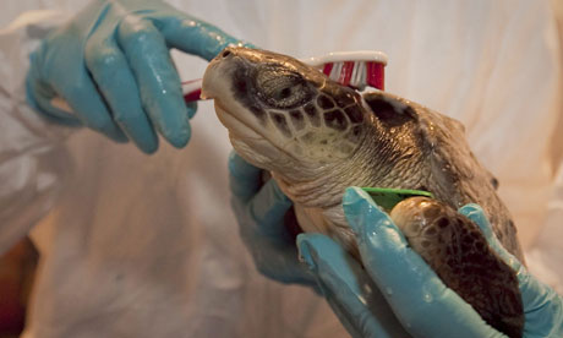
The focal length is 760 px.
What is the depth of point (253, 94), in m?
0.309
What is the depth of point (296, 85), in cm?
31.3
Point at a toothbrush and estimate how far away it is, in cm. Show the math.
Pixel: (329, 65)
Edges: (53, 104), (386, 63)
Apparent size = sqrt((386 - 53)**2 + (104 - 63)**2) = 336 px
Real size ~ 15.6 cm
Distance = focal length * real size / apparent size = 760 * 15.6 / 336 = 35.3 cm
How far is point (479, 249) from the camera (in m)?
0.289
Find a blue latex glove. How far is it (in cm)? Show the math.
Pixel: (264, 224)
Edges: (233, 152), (291, 282)
Apparent size = sqrt((291 - 233)**2 + (282 - 152)**2) = 142 px
Real size ~ 8.4 cm
Distance = focal length * real size / apparent size = 760 * 8.4 / 142 = 45.0 cm
